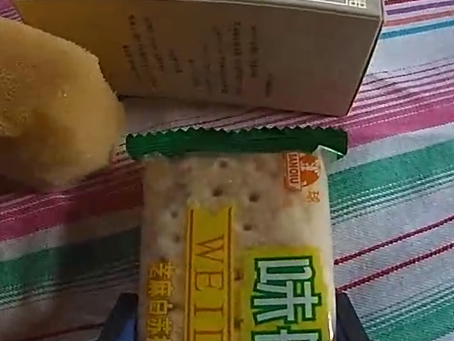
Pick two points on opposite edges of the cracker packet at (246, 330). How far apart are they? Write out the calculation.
Real size: about 4.6 cm
Edge pixels: (138, 329), (334, 332)
Apparent size = sqrt((334 - 138)^2 + (332 - 329)^2) = 196 px
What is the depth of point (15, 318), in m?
0.12
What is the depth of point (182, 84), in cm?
13.8
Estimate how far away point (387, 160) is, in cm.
13.8
